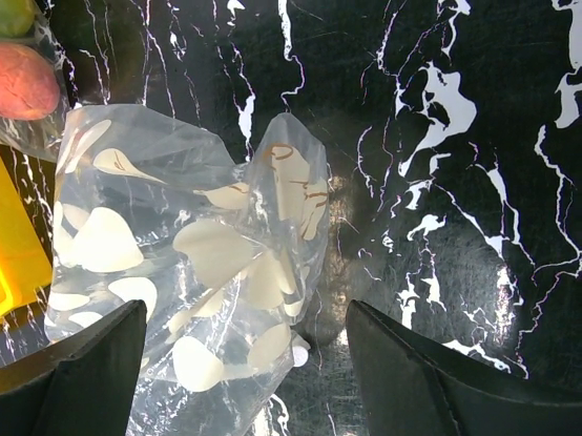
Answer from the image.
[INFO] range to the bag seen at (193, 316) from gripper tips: 3.5 centimetres.
